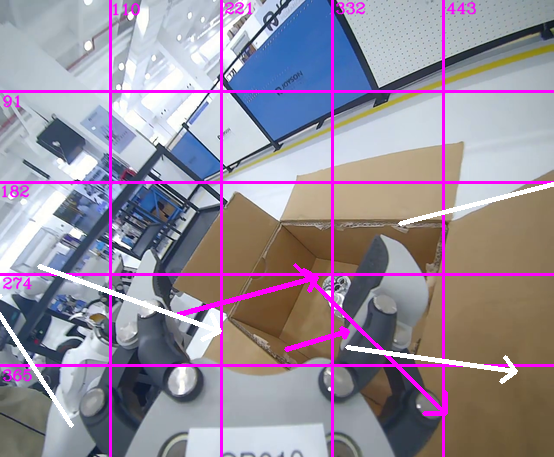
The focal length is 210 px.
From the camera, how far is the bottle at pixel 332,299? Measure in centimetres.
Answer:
Approx. 38.0 centimeters.
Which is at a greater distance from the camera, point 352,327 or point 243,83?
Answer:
Point 243,83.
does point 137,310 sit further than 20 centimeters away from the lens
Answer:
No.
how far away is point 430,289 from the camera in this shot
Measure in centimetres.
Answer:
Approx. 21.4 centimeters.
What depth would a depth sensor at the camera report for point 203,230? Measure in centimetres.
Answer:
Approx. 91.1 centimeters.
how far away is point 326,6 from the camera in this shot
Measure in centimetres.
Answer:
Approx. 155.3 centimeters.
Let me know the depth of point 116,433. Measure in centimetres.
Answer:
Approx. 5.4 centimeters.
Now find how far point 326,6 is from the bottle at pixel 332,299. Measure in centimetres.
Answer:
Approx. 232.2 centimeters.
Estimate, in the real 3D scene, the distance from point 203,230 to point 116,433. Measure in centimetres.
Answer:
Approx. 89.4 centimeters.
